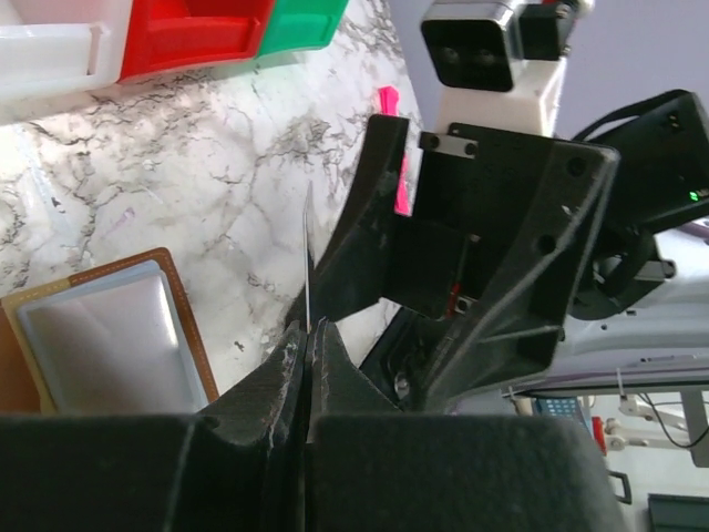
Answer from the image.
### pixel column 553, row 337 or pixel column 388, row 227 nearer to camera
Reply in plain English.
Pixel column 553, row 337 is closer.

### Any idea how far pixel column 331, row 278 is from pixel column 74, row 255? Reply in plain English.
Straight line: 4.8 in.

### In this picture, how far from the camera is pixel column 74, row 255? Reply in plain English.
That's 8.6 in.

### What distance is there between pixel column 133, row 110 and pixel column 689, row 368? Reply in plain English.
Around 31.9 in, point to point.

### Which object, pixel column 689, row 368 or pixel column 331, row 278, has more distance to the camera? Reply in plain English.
Pixel column 689, row 368 is farther.

